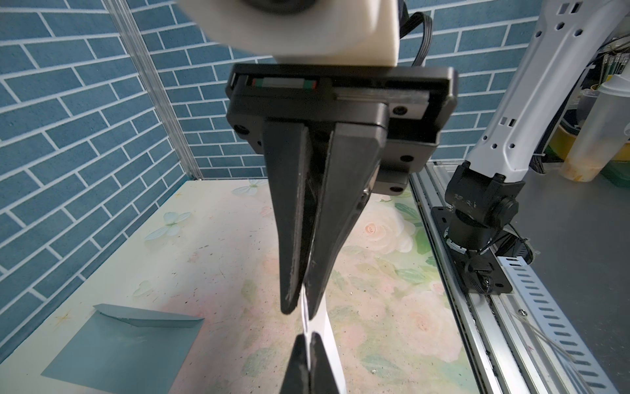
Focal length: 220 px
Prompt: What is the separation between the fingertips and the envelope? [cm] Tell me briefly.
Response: That's about 41.1 cm.

